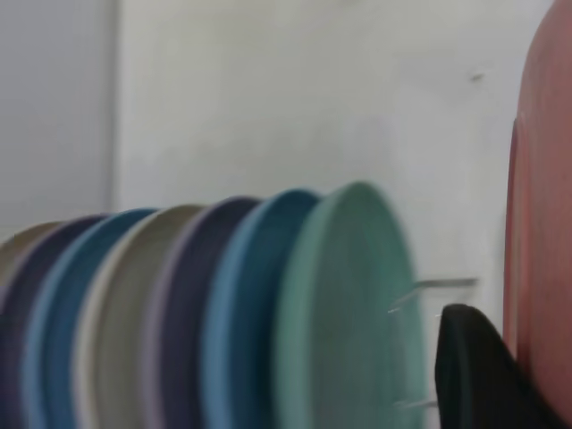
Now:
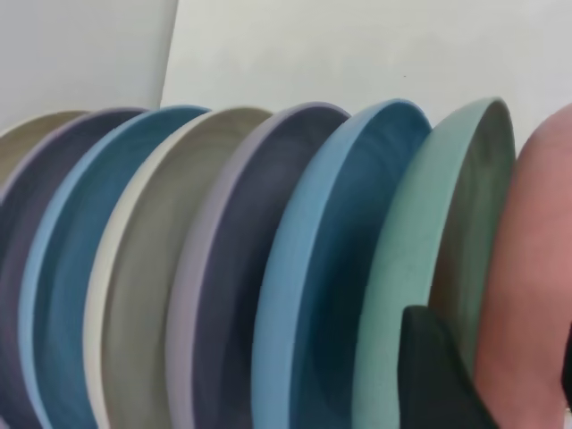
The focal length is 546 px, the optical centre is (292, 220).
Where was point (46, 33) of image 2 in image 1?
[19, 146]
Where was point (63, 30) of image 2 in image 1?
[34, 141]
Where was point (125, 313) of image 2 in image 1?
[107, 371]
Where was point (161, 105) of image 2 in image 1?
[124, 190]
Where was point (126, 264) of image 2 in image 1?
[104, 334]
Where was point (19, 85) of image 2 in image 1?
out of view
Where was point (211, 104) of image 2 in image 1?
[167, 184]
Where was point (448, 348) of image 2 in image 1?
on the gripper
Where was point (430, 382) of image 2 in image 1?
on the gripper
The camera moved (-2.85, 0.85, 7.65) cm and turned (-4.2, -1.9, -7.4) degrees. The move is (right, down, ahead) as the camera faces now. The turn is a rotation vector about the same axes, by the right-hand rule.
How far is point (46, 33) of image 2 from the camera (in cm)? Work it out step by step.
Same point in image 1: (19, 146)
Lens distortion: small
Corrected for the turn = (19, 146) rotated by (4.2, 1.9, 7.4) degrees = (52, 73)
Disparity in y = 73 - 33 = 40 px
Pixels from centre = 73 - 220 = -147 px
Depth = (focal length × move down - pixels from centre × move ahead) / disparity = (546 × 0.85 - (-147) × 7.65) / 40 = (464.1 - (-1124.55)) / 40 = 1588.65 / 40 = 39.7 cm
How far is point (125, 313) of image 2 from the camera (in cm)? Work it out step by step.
Same point in image 1: (107, 371)
Lens distortion: small
Corrected for the turn = (107, 371) rotated by (4.2, 1.9, 7.4) degrees = (115, 304)
Disparity in x = 115 - 125 = -10 px
Pixels from centre = 115 - 292 = -177 px
Depth = (focal length × move right - pixels from centre × move ahead) / disparity = (546 × (-2.85) - (-177) × 7.65) / (-10) = (-1556.1 - (-1354.05)) / (-10) = -202.05 / (-10) = 20.2 cm
